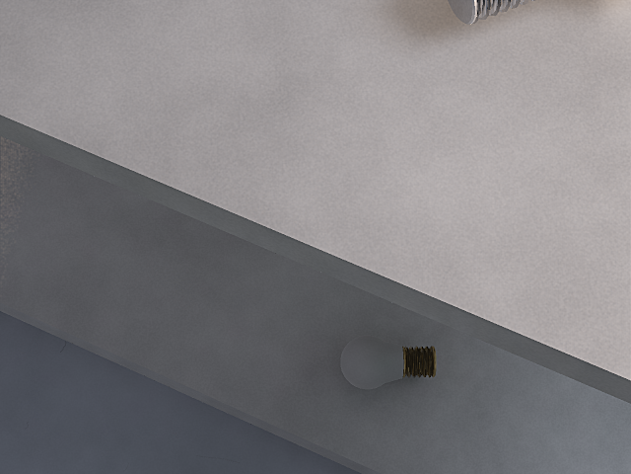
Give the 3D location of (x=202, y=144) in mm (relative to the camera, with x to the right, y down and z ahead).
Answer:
(-31, -25, 319)

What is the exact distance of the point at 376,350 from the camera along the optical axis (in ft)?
1.61

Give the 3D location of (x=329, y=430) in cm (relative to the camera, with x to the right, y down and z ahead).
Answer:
(0.6, 8.3, 50.0)

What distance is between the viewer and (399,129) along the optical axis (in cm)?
32.2

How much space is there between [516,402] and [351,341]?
3.03 inches

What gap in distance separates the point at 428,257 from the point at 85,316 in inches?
9.87

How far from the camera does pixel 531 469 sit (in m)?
0.49

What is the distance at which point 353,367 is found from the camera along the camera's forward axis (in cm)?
49.1

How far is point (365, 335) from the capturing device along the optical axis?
1.698ft

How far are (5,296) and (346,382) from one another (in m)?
0.16

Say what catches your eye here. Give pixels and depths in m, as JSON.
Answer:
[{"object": "bulb", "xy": [384, 361], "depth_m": 0.491}]

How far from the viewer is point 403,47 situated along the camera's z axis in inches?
13.11

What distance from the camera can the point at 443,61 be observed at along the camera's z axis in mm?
331

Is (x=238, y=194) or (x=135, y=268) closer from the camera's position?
(x=238, y=194)

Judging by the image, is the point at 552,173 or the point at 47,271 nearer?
the point at 552,173

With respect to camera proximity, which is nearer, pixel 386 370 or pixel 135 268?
pixel 386 370

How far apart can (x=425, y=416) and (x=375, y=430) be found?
23 mm

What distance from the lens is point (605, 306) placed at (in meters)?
0.30
